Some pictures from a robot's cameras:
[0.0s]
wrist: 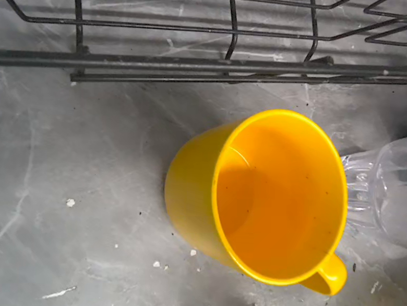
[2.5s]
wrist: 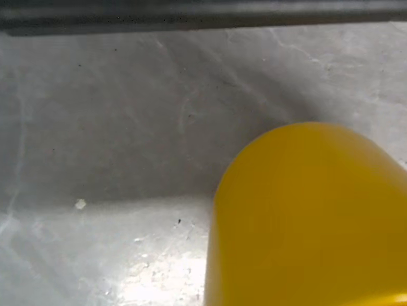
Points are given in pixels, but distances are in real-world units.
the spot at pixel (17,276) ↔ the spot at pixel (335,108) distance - 0.164 m
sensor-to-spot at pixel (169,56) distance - 0.156 m
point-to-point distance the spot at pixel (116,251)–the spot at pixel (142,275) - 0.016 m
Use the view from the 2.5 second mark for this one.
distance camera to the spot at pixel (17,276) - 0.164 m
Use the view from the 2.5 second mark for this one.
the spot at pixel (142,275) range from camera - 0.170 m
